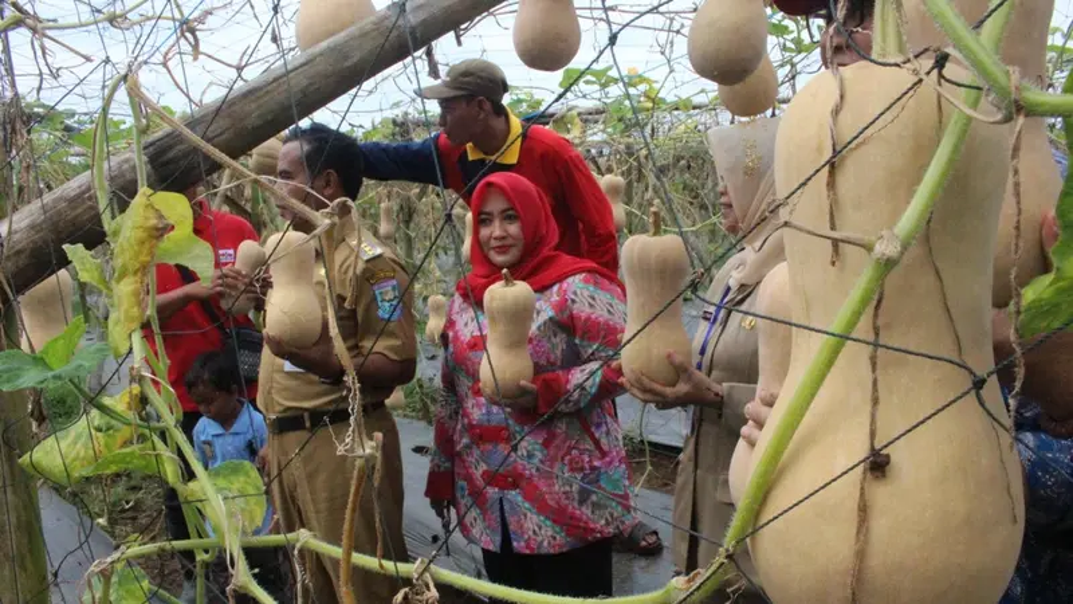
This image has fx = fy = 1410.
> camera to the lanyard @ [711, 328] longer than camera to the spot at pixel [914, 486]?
Yes.
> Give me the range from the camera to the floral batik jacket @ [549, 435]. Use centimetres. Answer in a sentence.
From the viewpoint of this photo, the floral batik jacket @ [549, 435] is 341.0 centimetres away.
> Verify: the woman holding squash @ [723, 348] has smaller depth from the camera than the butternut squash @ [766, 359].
No.
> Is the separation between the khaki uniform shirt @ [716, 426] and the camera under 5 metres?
Yes.
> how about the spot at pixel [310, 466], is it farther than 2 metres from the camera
Yes.
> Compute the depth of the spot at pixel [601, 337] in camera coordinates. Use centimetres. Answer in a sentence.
The camera sees the spot at pixel [601, 337] at a depth of 338.9 centimetres.
